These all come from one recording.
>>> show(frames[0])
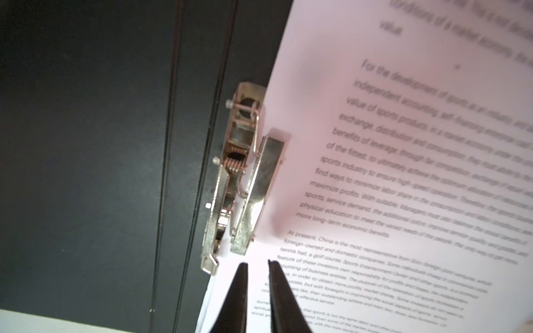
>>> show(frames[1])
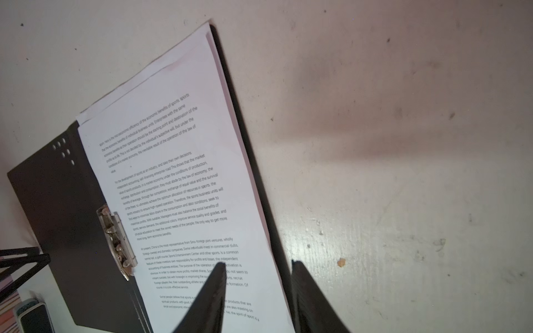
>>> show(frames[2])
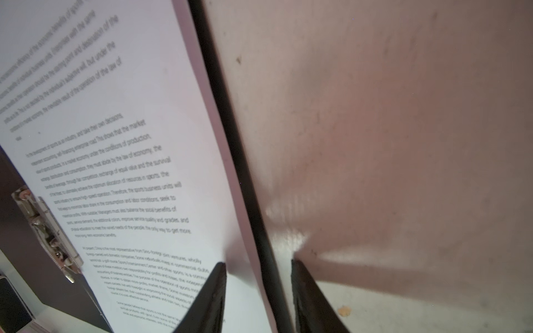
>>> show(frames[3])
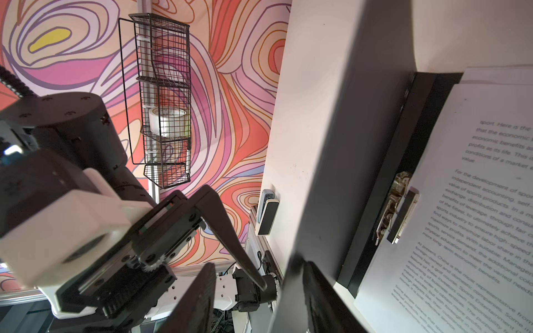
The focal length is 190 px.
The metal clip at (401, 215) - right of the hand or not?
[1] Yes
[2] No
[1] Yes
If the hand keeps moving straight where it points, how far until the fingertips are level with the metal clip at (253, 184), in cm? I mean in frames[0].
2.0 cm
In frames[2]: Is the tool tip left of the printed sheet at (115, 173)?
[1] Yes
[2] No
[2] No
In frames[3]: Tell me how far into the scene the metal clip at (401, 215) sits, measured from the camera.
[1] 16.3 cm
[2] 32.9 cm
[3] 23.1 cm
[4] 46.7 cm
[3] 23.1 cm
